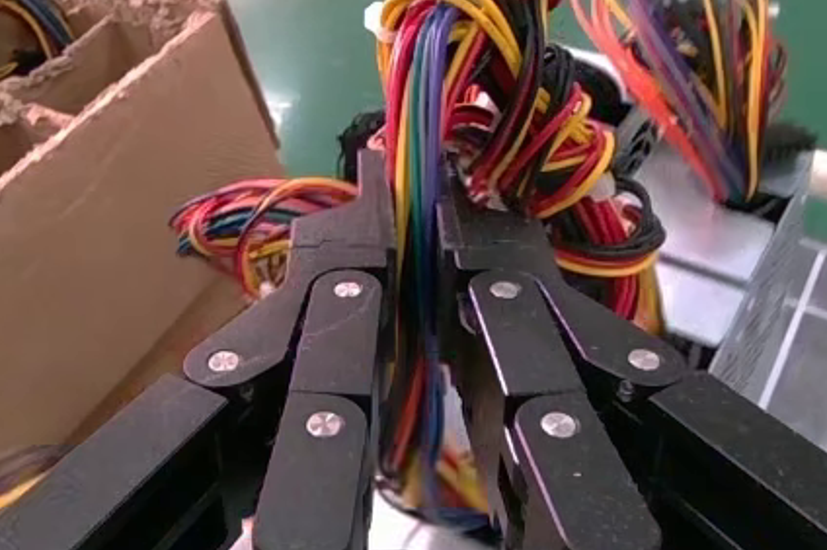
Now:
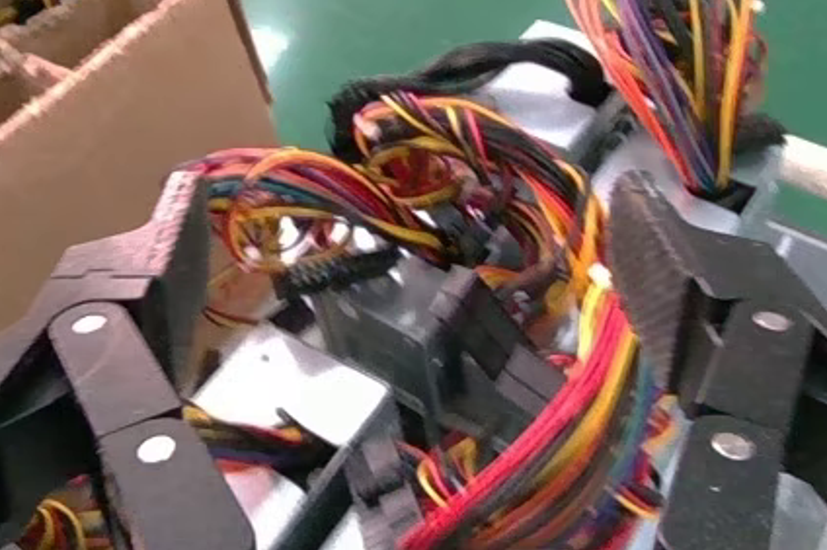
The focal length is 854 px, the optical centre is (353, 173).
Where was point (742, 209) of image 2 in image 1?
[777, 220]
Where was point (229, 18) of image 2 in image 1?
[232, 57]
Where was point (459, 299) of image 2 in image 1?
moved
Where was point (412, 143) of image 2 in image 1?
moved
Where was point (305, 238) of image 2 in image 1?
hidden
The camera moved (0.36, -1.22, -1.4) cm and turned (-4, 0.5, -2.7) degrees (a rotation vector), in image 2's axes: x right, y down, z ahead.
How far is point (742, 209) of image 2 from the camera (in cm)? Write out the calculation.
In image 1: (777, 220)
Lens distortion: small
Without the rotation = (777, 220) rotated by (4, -0.5, 2.7) degrees = (766, 180)
Parallax in y = 180 − 209 = -29 px
Pixels from centre = 180 − 173 = 7 px
Depth = (focal length × move down − pixels from centre × move ahead) ÷ parallax = (854 × (-1.22) − 7 × (-1.4)) ÷ (-29) = (-1041.88 − (-9.8)) ÷ (-29) = -1032.08 ÷ (-29) = 35.6 cm
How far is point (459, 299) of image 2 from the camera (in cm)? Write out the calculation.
In image 1: it moved, so can't triangulate
Depth ≈ 32.1 cm
